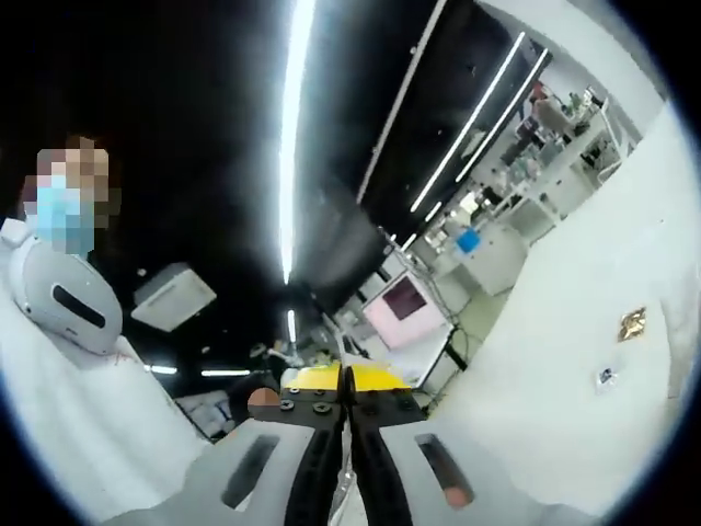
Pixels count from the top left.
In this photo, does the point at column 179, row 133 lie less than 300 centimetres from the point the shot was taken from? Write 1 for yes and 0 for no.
1
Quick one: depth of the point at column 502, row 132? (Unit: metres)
About 3.787 metres.
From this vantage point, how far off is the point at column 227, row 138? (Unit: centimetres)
About 160.4 centimetres.
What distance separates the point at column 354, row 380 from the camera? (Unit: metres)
About 0.093 metres.
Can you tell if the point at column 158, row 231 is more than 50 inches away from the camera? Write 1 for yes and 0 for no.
1
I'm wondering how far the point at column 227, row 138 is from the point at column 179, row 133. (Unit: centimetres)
About 45.8 centimetres.
